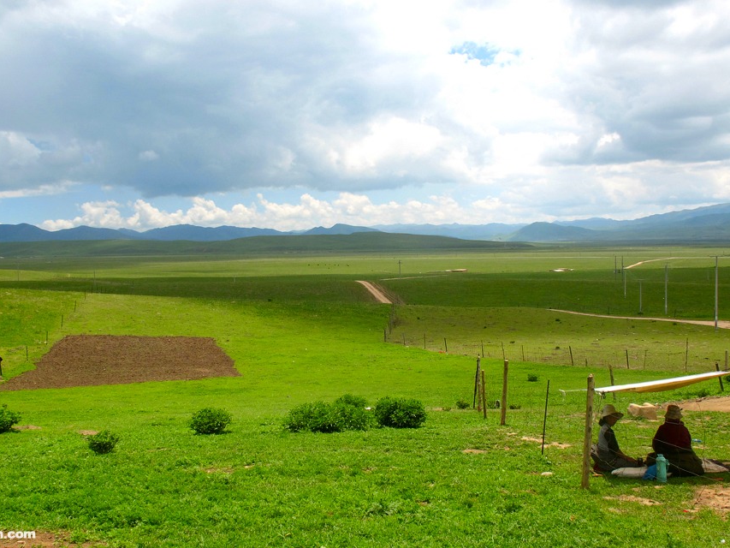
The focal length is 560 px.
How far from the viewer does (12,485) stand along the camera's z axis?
12230 millimetres

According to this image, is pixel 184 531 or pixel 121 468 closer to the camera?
pixel 184 531

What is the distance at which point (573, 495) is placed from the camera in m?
11.7

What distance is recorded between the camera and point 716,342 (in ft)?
160

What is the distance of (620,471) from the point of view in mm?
12983

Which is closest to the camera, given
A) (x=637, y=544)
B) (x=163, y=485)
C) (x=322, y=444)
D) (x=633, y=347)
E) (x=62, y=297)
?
(x=637, y=544)

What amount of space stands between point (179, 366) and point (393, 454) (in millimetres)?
29997

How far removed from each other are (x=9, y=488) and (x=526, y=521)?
10700mm

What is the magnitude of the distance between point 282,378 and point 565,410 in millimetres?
18930

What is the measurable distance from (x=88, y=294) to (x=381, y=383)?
5151 centimetres

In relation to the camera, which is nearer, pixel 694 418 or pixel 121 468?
pixel 121 468

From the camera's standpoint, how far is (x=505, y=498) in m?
11.6

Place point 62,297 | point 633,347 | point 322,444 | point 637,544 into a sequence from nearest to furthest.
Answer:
1. point 637,544
2. point 322,444
3. point 633,347
4. point 62,297

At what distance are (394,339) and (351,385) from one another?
24.6 meters

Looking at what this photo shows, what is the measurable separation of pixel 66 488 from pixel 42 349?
37522 mm

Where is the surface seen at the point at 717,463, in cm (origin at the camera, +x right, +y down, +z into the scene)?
(842, 453, 1333)

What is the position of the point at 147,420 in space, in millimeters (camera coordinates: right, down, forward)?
(-8718, 5897, 22483)

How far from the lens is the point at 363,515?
10.9 meters

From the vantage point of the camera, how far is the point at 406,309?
250 feet

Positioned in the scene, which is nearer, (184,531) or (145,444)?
(184,531)

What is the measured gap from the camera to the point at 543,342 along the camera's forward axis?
172 ft

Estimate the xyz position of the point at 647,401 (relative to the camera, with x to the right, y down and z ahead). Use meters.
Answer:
(12.49, 5.63, 24.72)

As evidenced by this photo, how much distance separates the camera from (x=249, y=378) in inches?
1439
